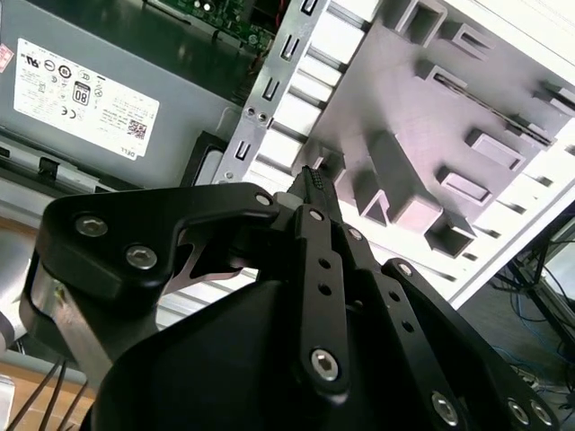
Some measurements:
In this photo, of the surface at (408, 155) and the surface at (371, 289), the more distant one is the surface at (408, 155).
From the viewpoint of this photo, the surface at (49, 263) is 74 mm away.
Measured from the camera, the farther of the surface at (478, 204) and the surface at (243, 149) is the surface at (478, 204).
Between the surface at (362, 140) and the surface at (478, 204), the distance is 147 mm.
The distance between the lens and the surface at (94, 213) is 80 mm.
